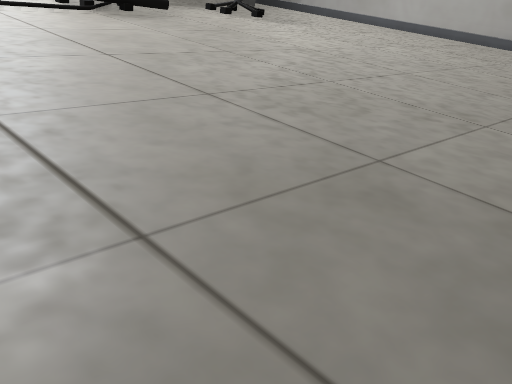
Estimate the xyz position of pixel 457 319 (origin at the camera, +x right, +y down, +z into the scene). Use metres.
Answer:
(0.239, 0.151, 0.567)

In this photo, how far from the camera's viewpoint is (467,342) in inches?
20.93

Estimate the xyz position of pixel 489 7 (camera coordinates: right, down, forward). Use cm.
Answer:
(200.7, -158.5, 410.5)

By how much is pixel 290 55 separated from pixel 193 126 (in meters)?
1.324

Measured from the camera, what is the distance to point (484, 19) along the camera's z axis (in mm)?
4153

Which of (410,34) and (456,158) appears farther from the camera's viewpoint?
(410,34)

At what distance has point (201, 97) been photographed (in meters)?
1.377

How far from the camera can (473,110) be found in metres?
1.650

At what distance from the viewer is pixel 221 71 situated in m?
1.755

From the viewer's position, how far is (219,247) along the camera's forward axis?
65.1cm

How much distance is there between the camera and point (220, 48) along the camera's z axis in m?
2.250

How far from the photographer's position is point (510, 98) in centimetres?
194.4

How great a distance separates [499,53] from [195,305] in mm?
3824

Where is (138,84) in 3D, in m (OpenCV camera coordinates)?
(-0.352, -0.322, 1.430)

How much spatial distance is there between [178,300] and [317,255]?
0.215 metres

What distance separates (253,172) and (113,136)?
12.46 inches

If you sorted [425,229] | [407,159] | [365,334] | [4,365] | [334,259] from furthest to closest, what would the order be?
1. [407,159]
2. [425,229]
3. [334,259]
4. [365,334]
5. [4,365]

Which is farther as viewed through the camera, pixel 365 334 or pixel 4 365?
pixel 365 334

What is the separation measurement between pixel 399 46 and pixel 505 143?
214.3 centimetres

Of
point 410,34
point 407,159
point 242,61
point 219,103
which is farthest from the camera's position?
point 410,34

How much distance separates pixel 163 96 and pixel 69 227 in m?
0.754

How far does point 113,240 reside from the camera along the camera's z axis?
636 millimetres

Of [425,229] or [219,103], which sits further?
[219,103]
